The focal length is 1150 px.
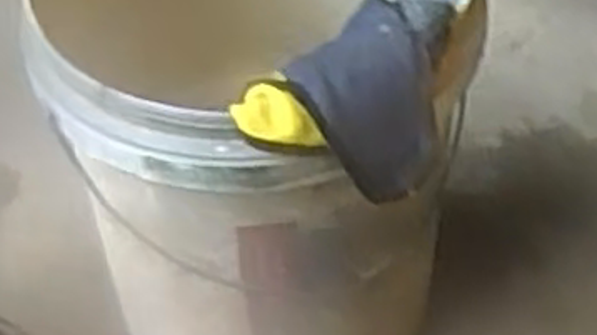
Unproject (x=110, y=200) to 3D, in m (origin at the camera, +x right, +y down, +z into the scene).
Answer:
(-0.126, 0.022, 0.763)

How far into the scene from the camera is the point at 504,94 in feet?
3.81

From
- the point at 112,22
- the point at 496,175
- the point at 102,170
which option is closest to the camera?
the point at 102,170

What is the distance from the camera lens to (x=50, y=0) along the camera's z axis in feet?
3.05

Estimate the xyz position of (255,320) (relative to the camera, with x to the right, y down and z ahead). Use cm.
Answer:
(-3.1, 11.0, 82.8)

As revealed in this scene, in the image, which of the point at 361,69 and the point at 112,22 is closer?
the point at 361,69

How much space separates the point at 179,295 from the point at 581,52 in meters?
0.56

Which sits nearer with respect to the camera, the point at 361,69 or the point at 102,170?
the point at 361,69

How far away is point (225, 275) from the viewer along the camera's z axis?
2.582 feet

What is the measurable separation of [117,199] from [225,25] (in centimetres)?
23.5

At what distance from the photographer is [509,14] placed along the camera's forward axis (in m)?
1.25

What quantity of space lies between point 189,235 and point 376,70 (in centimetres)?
19.2

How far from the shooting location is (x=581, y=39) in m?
1.21

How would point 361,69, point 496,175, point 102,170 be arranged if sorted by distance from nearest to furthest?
point 361,69 < point 102,170 < point 496,175

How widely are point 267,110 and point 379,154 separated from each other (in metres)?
0.07

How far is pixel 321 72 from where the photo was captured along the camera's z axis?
65.6cm

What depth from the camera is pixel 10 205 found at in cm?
113.8

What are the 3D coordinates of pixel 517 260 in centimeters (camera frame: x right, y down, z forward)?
(18.6, 7.9, 100.4)

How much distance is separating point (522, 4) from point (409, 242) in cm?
48.4

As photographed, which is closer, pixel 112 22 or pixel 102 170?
pixel 102 170

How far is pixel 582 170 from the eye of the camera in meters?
1.08

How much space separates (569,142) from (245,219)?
0.48 metres

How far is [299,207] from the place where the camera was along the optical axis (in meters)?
0.74
